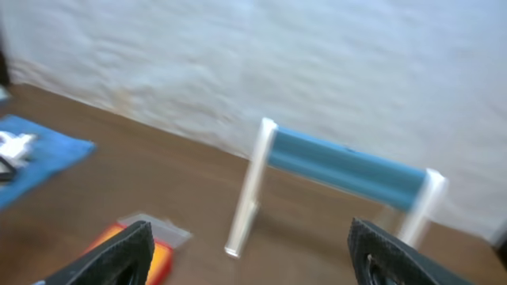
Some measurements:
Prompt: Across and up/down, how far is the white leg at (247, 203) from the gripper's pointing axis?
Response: 1 centimeter to the left, then 25 centimeters down.

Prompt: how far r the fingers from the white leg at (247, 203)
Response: 39 centimeters.

